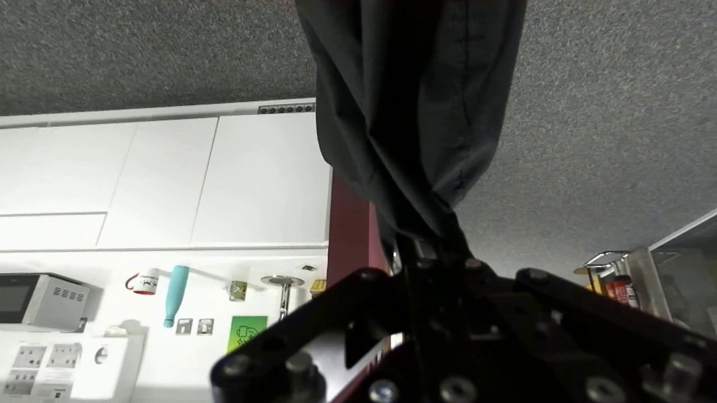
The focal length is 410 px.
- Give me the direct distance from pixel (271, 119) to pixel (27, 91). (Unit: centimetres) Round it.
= 128
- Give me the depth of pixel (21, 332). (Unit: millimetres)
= 2222
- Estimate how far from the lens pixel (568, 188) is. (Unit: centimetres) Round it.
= 289
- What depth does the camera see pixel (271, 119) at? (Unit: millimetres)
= 2029
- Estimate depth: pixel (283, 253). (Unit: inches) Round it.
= 69
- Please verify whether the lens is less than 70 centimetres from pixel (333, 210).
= Nope.
